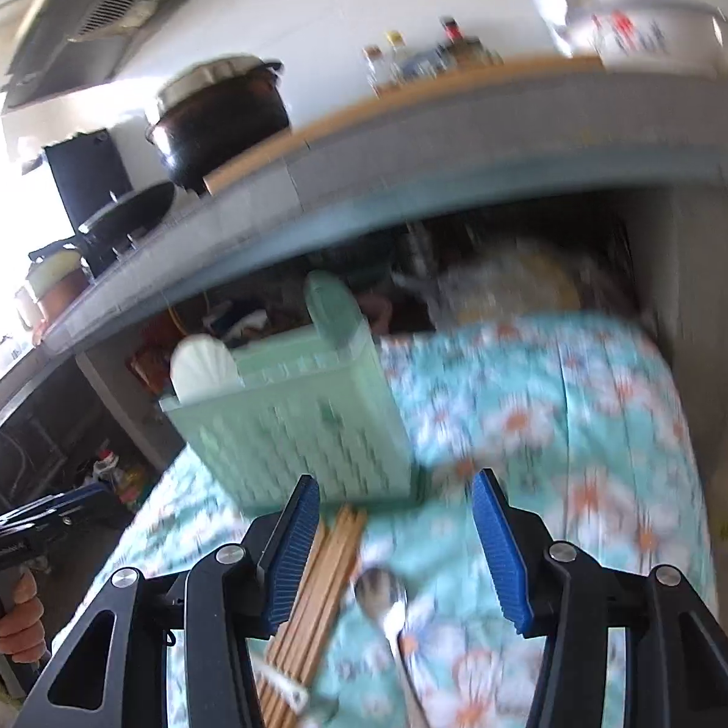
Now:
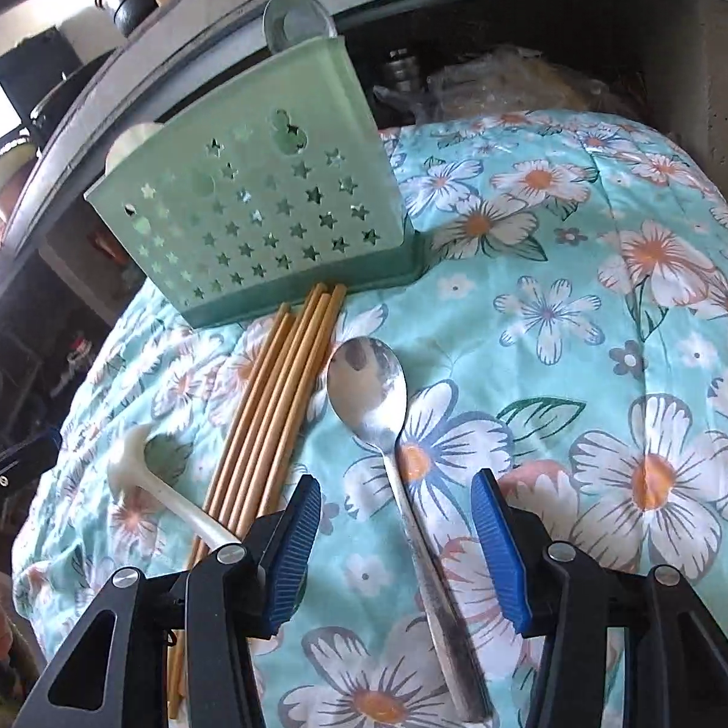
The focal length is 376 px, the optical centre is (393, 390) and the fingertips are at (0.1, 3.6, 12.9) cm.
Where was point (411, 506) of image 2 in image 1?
[405, 669]
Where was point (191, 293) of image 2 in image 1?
[247, 495]
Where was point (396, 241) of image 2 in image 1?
[404, 487]
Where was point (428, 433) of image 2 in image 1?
[418, 629]
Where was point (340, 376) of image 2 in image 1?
[364, 591]
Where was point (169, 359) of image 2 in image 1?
[224, 536]
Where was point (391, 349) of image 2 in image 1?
[398, 575]
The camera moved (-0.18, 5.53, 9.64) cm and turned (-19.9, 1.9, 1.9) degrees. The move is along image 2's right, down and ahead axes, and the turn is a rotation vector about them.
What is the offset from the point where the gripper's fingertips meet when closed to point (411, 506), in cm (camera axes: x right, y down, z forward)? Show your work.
In image 1: (405, 669)
Lens distortion: too large to triangulate
Estimated depth ≈ 13.5 cm
Right of the camera = (x − centre x) × depth ÷ focal length = (411 − 393) × 13.5 ÷ 376 = 0.6 cm
Down from the camera = (y − centre y) × depth ÷ focal length = (506 − 390) × 13.5 ÷ 376 = 4.2 cm
From the fingertips = (right, down, depth) − fingertips = (0.6, 4.2, 13.5) − (0.1, 3.6, 12.9) = (0.5, 0.6, 0.6) cm
Between the fingers? yes
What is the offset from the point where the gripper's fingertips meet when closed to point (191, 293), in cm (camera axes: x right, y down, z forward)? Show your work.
In image 1: (247, 495)
Lens distortion: too large to triangulate
Estimated depth ≈ 23.2 cm
Right of the camera ≈ -14.2 cm
Down from the camera ≈ -6.8 cm
From the fingertips = (right, down, depth) − fingertips = (-14.2, -6.8, 23.2) − (0.1, 3.6, 12.9) = (-14.3, -10.4, 10.3) cm
Between the fingers? no
